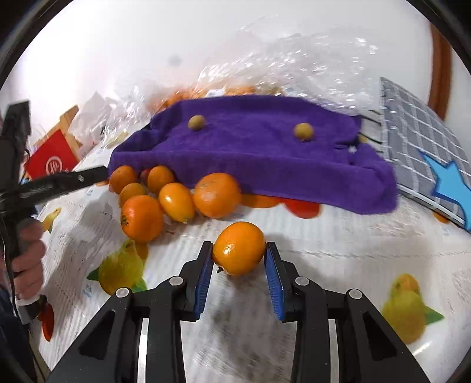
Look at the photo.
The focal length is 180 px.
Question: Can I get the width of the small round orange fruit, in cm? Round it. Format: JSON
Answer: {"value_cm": 3}

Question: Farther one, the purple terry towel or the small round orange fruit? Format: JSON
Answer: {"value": "purple terry towel"}

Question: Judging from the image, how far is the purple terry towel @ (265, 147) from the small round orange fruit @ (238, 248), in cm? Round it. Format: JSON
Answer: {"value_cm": 16}

